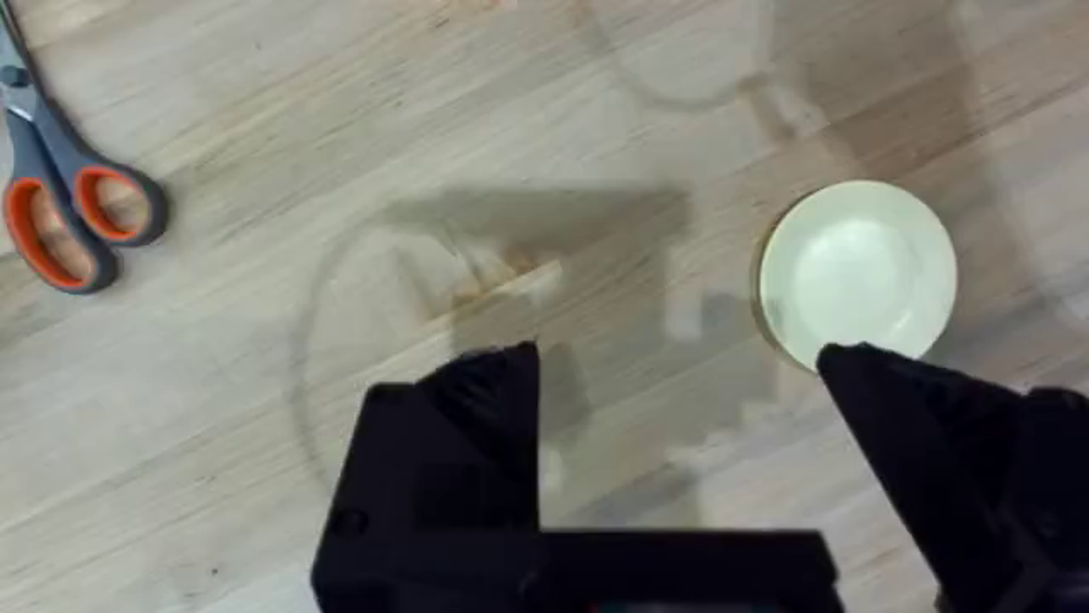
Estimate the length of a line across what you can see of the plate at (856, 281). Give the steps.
Physical size ≈ 11.3 cm
Opposite edges: (758, 283), (955, 261)
Apparent size = √((955 - 758)² + (283 - 261)²) = 198 px
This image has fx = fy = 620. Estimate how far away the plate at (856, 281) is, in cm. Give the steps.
Distance = focal length × physical size / apparent size = 620 × 11.3 / 198 = 35.4 cm
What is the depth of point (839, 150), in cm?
36.0
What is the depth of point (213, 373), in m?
0.356
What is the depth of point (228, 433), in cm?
35.9
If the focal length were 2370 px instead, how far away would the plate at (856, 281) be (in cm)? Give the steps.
Distance = focal length × physical size / apparent size = 2370 × 11.3 / 198 = 135.3 cm
